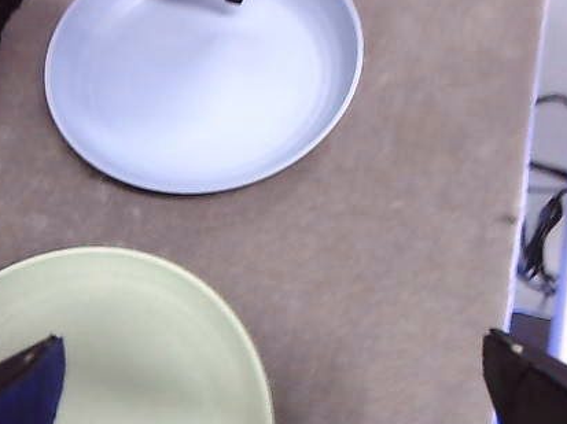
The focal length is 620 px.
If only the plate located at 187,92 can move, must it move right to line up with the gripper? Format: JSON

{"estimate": true}

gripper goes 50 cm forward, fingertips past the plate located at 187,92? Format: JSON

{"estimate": true}

